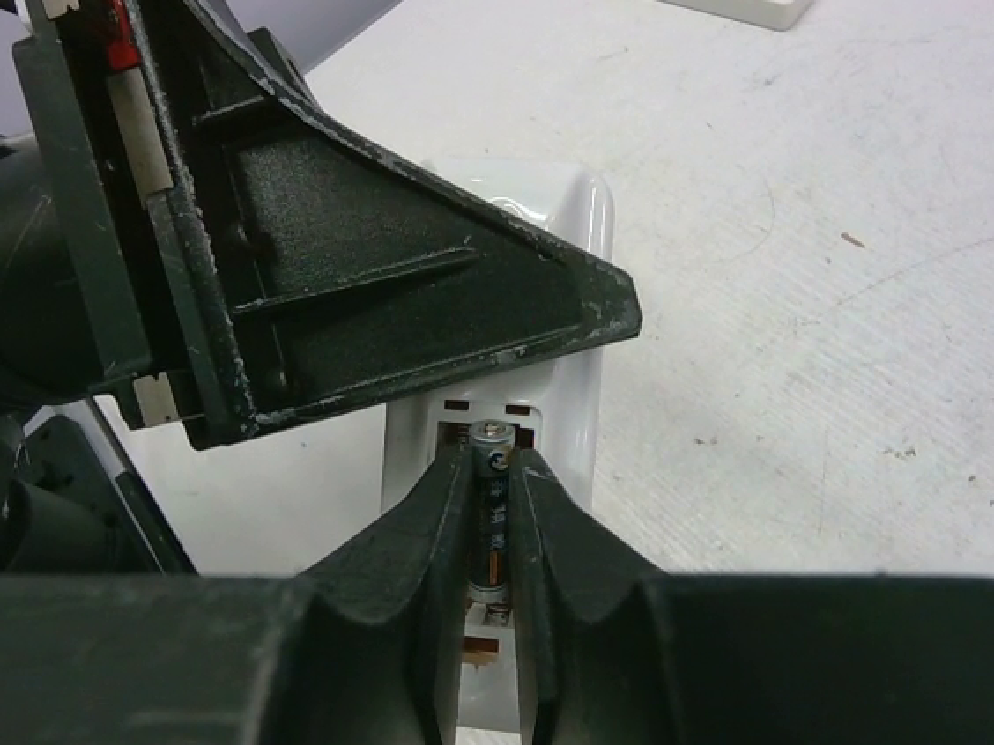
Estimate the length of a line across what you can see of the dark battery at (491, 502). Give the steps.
Real size: about 3.9 cm
Opposite edges: (491, 421), (491, 613)
Size in pixels = 613 - 421 = 192 px
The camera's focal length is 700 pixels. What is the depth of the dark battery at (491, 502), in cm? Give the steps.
Distance from the camera = focal length * real size / size in pixels = 700 * 3.9 / 192 = 14.2 cm
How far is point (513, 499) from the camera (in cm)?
12.8
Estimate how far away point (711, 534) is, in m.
0.289
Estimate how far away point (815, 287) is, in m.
0.332
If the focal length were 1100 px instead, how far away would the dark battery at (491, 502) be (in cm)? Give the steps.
Distance from the camera = focal length * real size / size in pixels = 1100 * 3.9 / 192 = 22.3 cm
